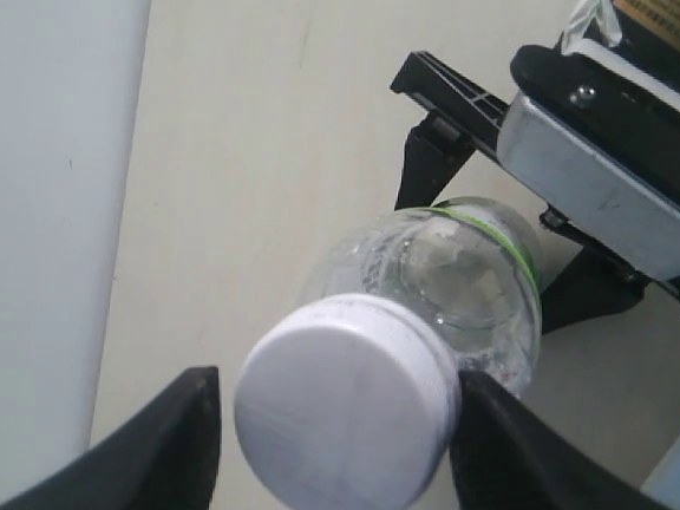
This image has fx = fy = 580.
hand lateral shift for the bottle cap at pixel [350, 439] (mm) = right by 1
